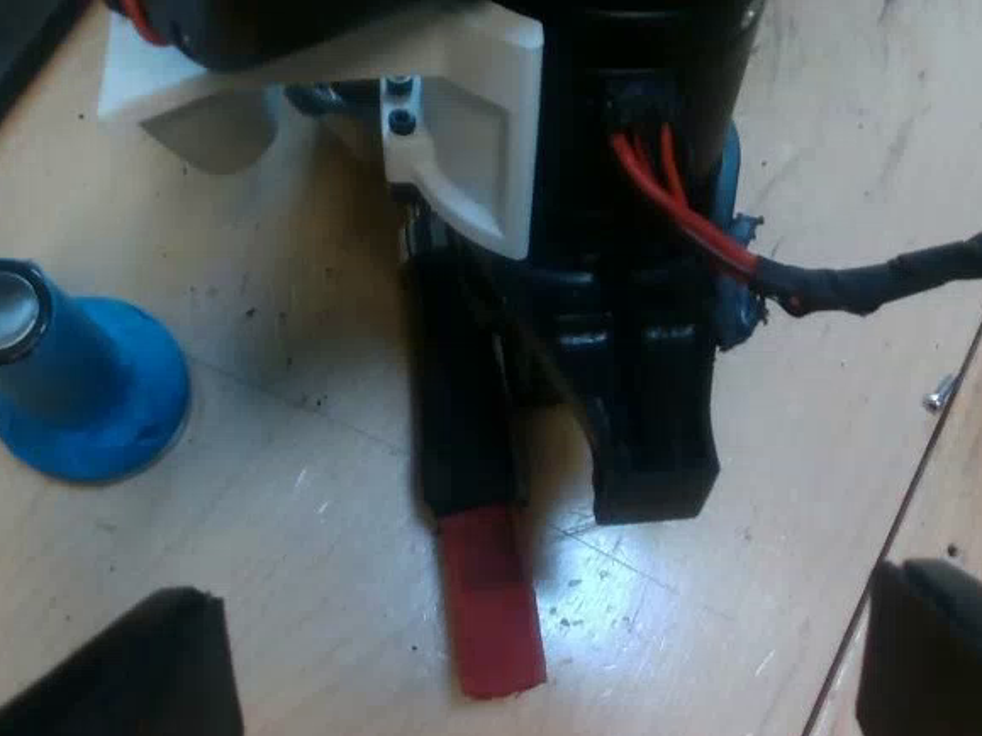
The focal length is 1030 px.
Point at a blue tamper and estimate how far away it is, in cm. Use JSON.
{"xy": [78, 377], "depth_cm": 24.0}
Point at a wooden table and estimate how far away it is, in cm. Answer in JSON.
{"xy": [282, 563], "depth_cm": 27.8}
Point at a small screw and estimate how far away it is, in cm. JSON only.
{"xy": [943, 394], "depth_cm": 30.6}
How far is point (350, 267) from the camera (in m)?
0.299
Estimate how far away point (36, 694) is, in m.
0.091
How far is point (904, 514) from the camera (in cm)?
29.6
